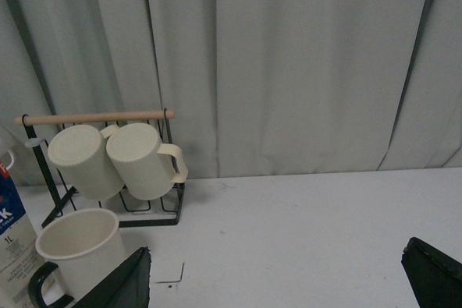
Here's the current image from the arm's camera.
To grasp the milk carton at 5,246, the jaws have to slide left.
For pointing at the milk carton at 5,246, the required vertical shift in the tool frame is down.
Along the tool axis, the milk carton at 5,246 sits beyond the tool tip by 7.1 inches.
